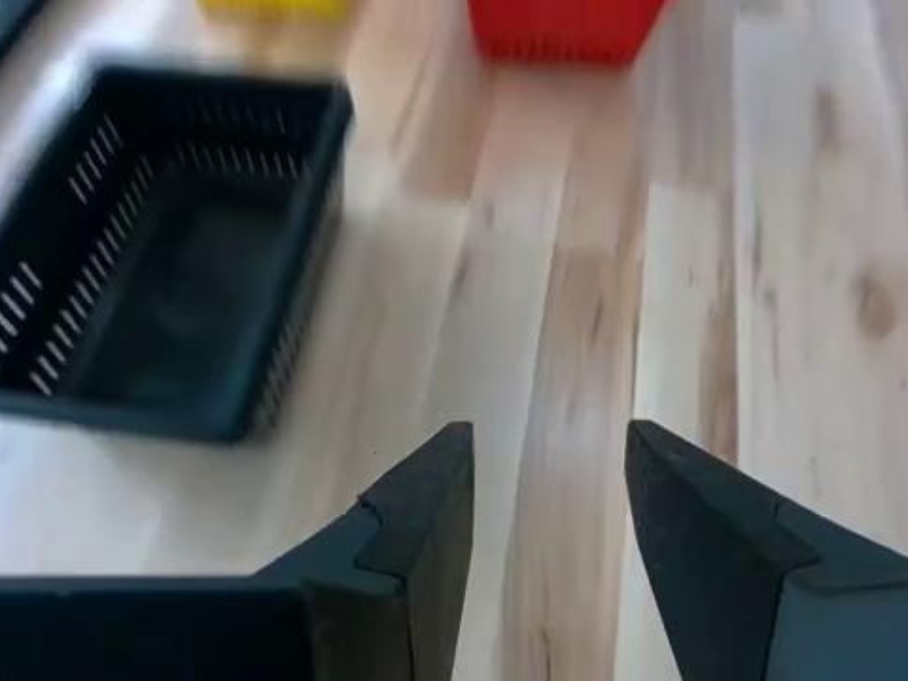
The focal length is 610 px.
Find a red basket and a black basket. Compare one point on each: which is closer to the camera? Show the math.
Red basket: at (593, 31), depth ≈ 32.4 cm
Black basket: at (122, 328), depth ≈ 26.7 cm
Compare the depths: 26.7 < 32.4
Closer: black basket
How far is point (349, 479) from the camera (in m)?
0.244
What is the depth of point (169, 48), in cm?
35.6
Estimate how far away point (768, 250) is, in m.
0.296
